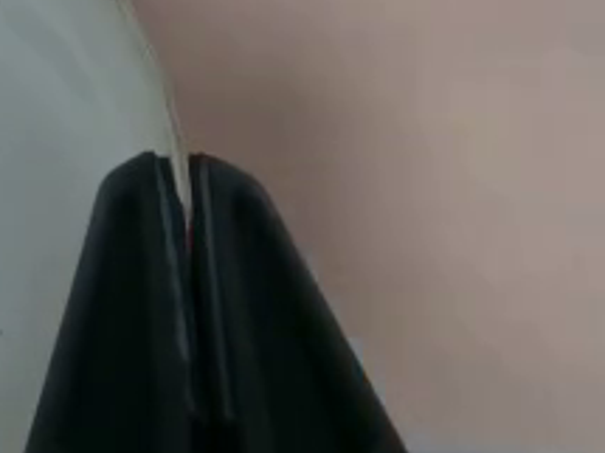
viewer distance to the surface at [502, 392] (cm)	19.1
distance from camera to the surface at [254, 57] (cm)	21.0
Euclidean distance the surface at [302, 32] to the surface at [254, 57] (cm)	1.2
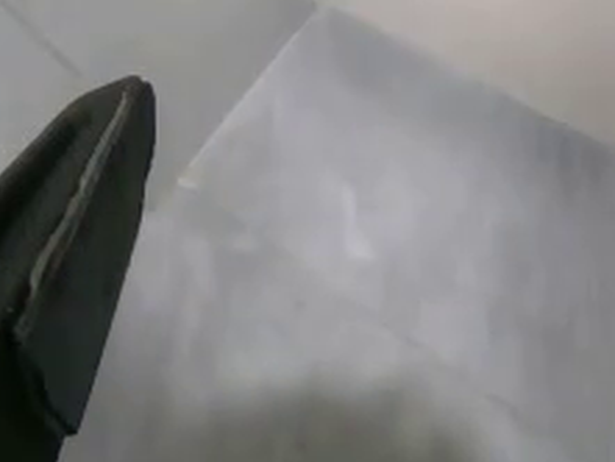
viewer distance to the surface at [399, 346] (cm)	88.6
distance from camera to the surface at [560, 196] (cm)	88.2
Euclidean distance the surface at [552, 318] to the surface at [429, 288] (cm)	12.3
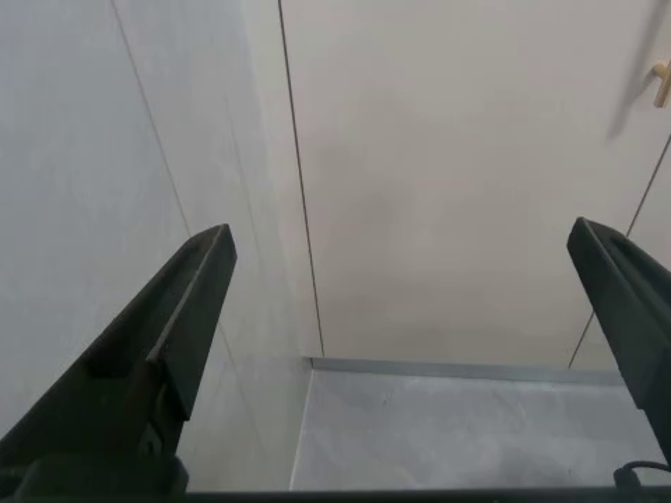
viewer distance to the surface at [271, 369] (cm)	56.2
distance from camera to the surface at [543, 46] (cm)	42.0
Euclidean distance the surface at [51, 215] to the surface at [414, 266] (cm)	47.6
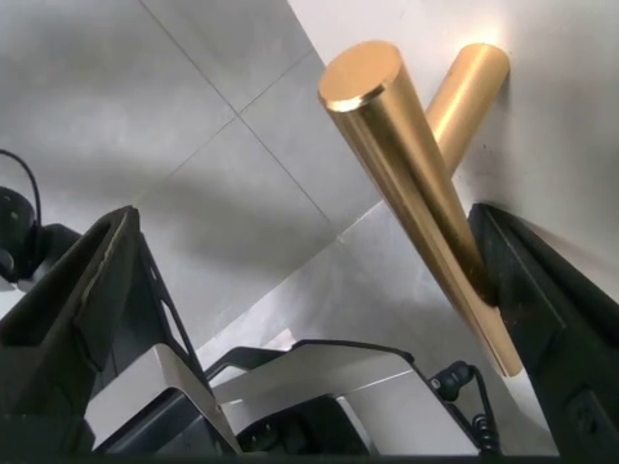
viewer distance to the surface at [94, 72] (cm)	51.0
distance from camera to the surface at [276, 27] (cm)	56.6
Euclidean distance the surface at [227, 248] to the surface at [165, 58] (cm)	38.1
